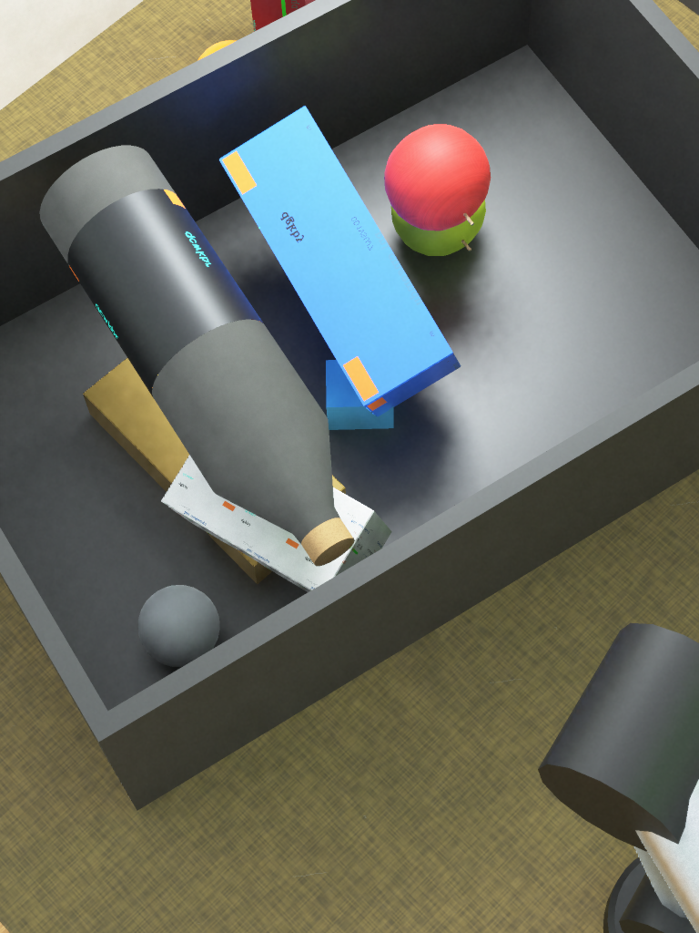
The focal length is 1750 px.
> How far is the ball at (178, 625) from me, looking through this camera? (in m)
The estimated depth of the ball at (178, 625) from the camera is 1.19 m.
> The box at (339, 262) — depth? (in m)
The camera sees the box at (339, 262) at a depth of 1.23 m.
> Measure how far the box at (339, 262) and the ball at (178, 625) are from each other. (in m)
Going straight from the box at (339, 262) to the ball at (178, 625) covers 0.28 m.
